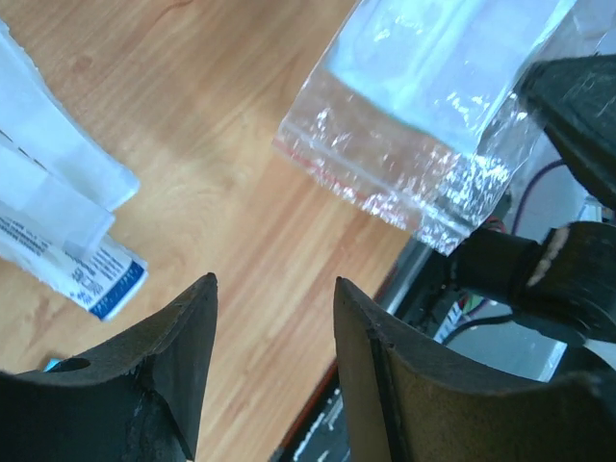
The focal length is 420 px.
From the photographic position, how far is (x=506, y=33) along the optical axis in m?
0.151

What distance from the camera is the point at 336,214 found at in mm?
292

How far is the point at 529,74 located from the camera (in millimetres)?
154

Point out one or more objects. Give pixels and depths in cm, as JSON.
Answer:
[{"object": "bag", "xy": [430, 115], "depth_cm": 15.3}]

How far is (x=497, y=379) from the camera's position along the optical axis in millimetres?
62

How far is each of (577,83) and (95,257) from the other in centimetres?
20.2

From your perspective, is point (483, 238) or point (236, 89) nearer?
point (236, 89)

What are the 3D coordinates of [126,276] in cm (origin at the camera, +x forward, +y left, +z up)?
(19.1, 8.6, -2.2)

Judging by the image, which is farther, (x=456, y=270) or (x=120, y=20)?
(x=456, y=270)

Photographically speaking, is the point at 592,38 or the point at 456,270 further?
the point at 456,270

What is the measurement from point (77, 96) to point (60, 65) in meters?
0.013

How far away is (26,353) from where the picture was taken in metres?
0.175

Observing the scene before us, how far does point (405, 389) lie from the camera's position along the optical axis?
6.8 cm

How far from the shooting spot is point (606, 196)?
0.184 m

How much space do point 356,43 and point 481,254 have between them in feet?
0.915

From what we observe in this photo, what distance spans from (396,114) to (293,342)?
189 millimetres

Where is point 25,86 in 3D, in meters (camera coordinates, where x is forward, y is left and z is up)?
(0.147, 0.105, 0.054)

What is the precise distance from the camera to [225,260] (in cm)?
23.8
